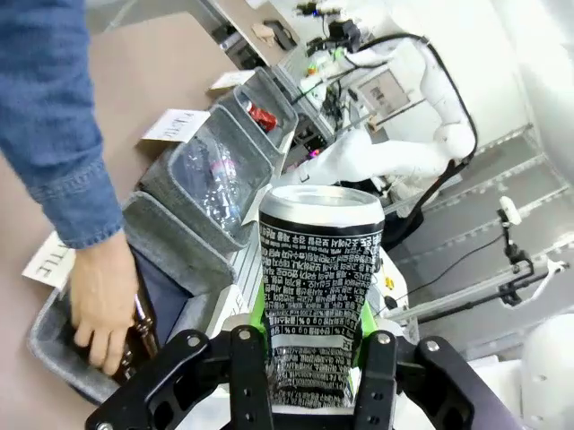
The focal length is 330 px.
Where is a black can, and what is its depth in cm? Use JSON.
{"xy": [318, 268], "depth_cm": 11.0}
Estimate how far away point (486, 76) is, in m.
2.816
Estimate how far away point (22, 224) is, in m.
0.401
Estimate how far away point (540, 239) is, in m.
2.489
